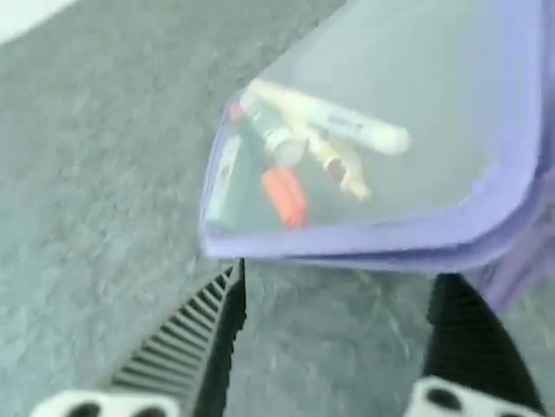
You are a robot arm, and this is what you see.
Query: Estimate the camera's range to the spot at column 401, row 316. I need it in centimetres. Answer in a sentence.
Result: The image puts the spot at column 401, row 316 at a depth of 23.1 cm.
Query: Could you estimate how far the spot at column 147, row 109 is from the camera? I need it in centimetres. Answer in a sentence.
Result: The estimated depth of the spot at column 147, row 109 from the camera is 31.5 cm.
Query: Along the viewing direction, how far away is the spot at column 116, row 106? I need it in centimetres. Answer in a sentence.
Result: The distance between the lens and the spot at column 116, row 106 is 32.2 cm.
